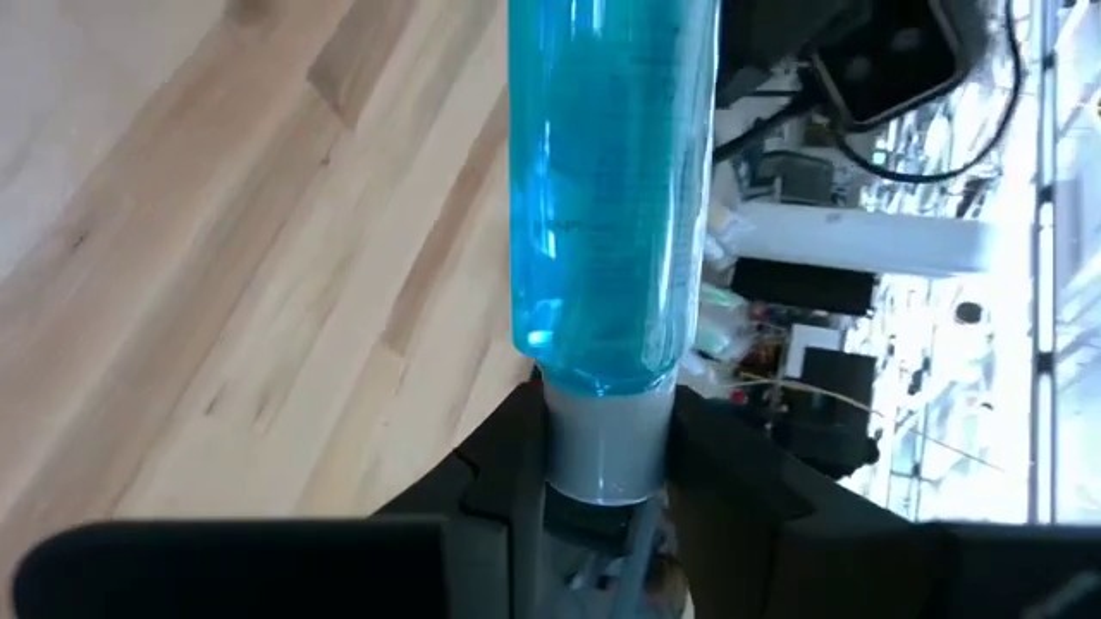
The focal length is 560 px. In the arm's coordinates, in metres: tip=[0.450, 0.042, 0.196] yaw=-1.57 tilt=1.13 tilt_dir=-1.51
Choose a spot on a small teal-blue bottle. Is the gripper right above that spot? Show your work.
Small teal-blue bottle: pixel (609, 57)
Going straight down, the gripper lands at: (45, 287)
Offset right in the picture ≈ -0.020 m (as if seen from straight overhead; perspective puts the point's pixel right of the landing spot)
Offset up in the picture ≈ 0.060 m
Picture right, in the arm's axes = (cos(yaw), sin(yaw)) = (cos(-1.57), sin(-1.57)) = (0.001, -1.000)
Picture up, in the arm's axes = (-sin(yaw), cos(yaw)) = (1.000, 0.001)
Move = offset right × picture right + offset up × picture up = -0.020 × (0.001, -1.000) + 0.060 × (1.000, 0.001) = (0.060, 0.020) m
New position = tip + move = (0.450, 0.042) + (0.060, 0.020) = (0.510, 0.062) m
Length of the move = √(0.060² + 0.020²) = 0.063 m
Lined up (within 0.02 m)? 0.063 ≥ 0.02, so no
